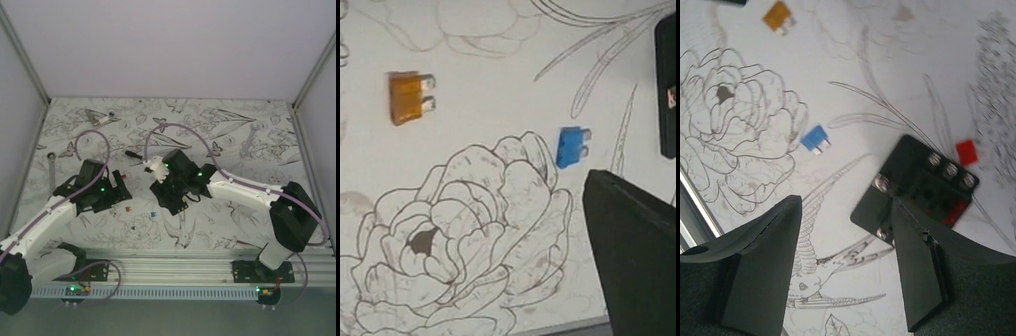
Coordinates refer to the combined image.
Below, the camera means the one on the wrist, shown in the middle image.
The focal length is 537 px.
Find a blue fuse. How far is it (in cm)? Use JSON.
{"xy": [572, 146], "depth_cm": 26.3}
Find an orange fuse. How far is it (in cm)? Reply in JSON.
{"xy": [408, 97], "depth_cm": 21.0}
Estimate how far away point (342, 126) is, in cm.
20.5
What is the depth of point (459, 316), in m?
0.282
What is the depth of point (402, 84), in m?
0.207
